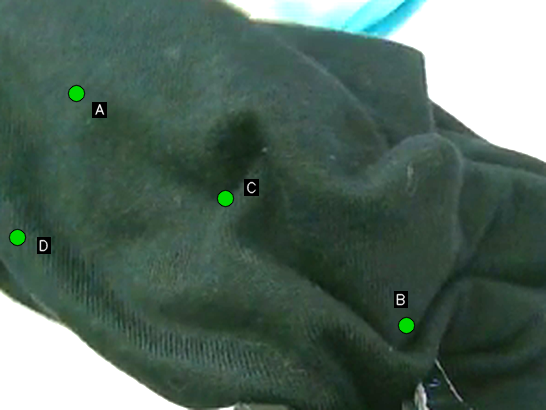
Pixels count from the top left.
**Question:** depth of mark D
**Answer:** 5 in

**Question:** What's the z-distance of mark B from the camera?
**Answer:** 5 in

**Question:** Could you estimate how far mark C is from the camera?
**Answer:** 5 in

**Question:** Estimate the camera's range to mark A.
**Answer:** 5 in

